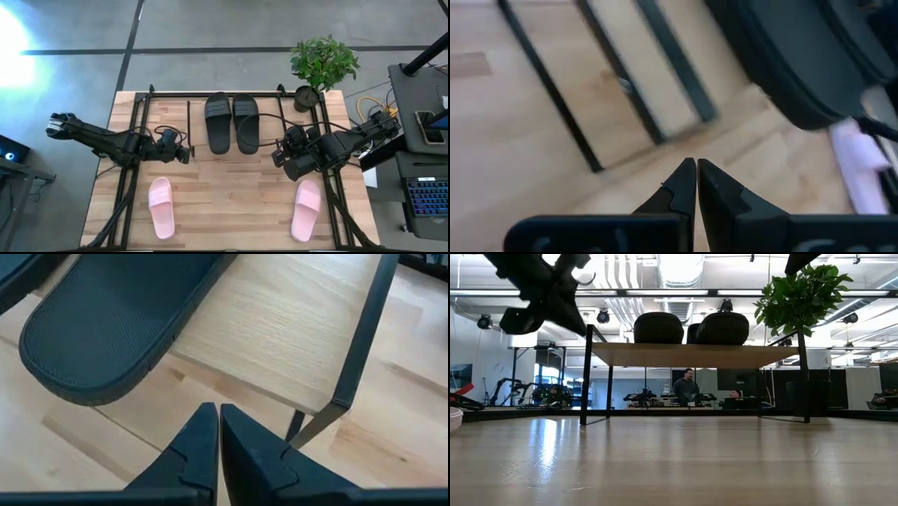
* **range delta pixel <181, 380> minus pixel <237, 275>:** 122 mm
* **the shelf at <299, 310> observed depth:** 254 mm
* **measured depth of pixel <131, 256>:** 236 mm
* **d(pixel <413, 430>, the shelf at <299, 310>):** 214 mm
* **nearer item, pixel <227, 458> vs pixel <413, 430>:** Pixel <227, 458>
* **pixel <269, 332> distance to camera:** 246 mm
